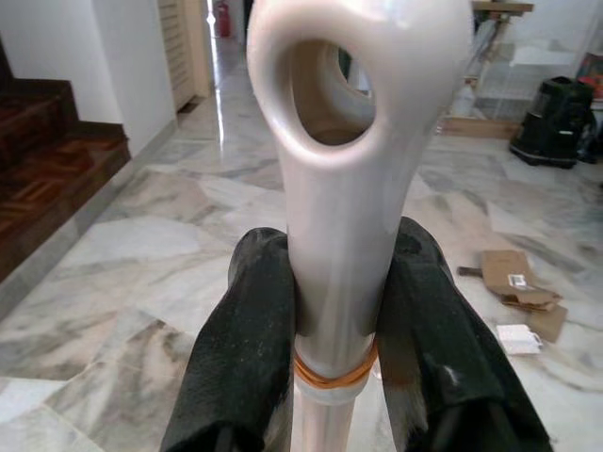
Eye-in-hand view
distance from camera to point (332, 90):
6.1 centimeters
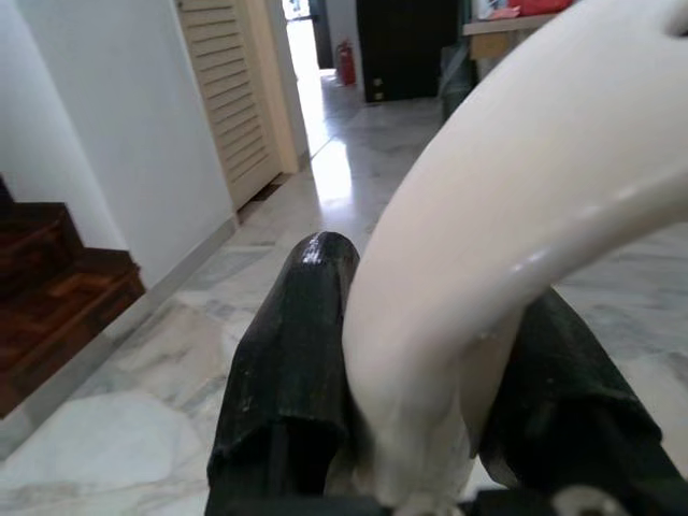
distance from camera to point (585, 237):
5.8 centimeters
